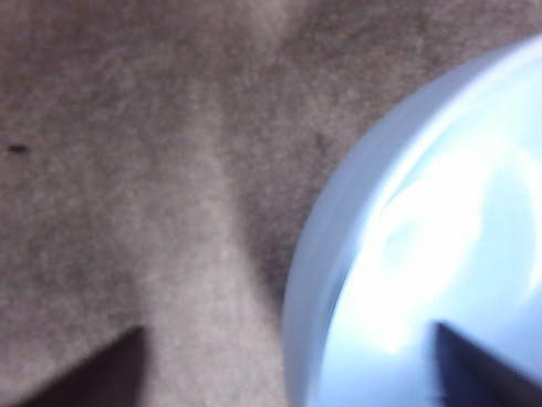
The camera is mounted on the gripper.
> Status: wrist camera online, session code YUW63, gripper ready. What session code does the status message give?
The session code is YUW63.
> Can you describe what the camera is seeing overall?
A pale, glossy, rounded dish, like a bowl, fills the right side of the view and rests on a mottled brownish-grey surface. Bright light reflects off its inside, and a small dark speck lies on the surface to the left. Two blurry dark shapes, probably the gripper's fingers, poke in at the bottom edge.
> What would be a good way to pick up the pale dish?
Pinch its rim gently and keep it level.
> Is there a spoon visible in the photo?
No, there is no spoon in view.
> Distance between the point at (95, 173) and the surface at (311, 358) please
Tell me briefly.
My estimate is 0.073 m.
